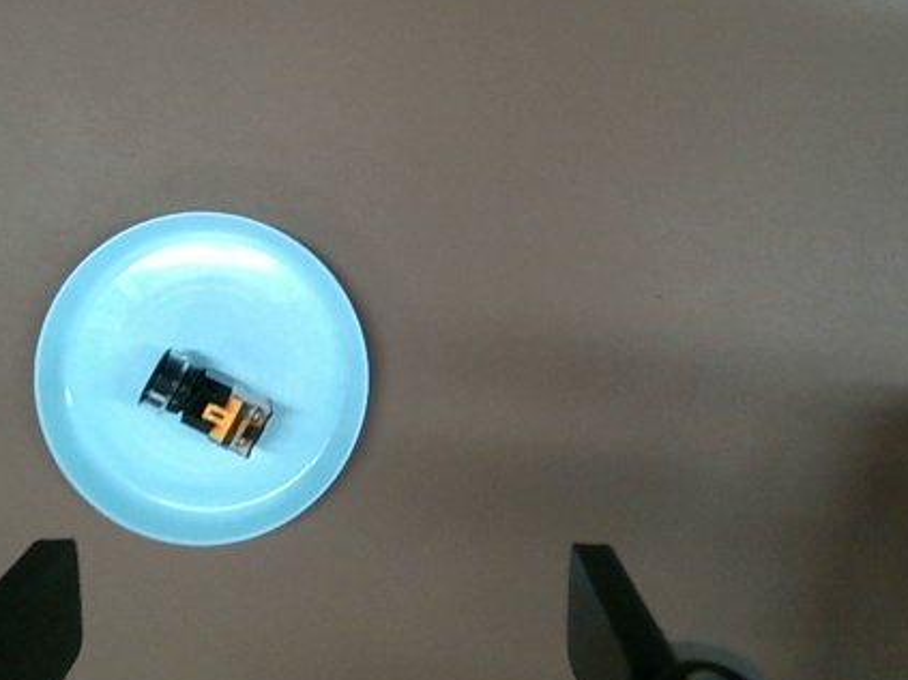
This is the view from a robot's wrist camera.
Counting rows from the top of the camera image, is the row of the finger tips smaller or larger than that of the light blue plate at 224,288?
larger
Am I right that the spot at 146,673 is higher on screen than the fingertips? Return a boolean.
false
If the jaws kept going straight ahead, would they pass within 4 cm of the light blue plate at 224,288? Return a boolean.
false
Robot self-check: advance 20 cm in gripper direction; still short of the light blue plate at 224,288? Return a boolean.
true
